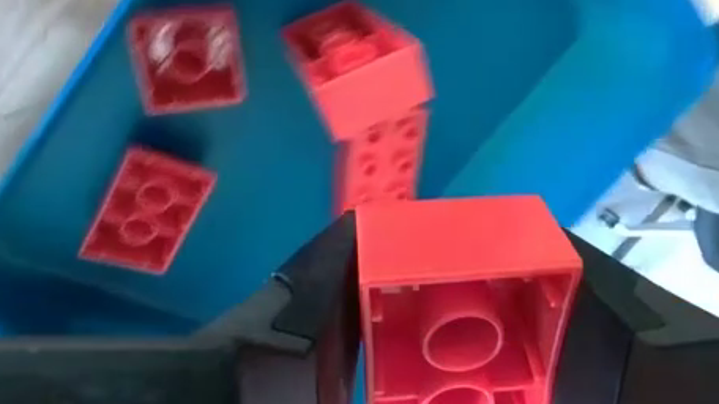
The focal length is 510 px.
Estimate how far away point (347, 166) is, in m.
0.216
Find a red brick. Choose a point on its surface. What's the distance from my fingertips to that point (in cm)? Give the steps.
Where the fingertips would meet: pixel (445, 239), depth ≈ 11.0 cm
Red brick: pixel (453, 245), depth ≈ 7.9 cm
Ahead = object depth - fingertip depth = 7.9 - 11.0 = -3.1 cm
Right of the fingertips ≈ -0.2 cm
Down from the fingertips ≈ -0.4 cm
Total distance = √(ahead² + right² + down²) = √((-3.1)² + (-0.2)² + (-0.4)²) = 3.1 cm
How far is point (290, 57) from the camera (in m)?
0.209
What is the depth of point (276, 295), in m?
0.069
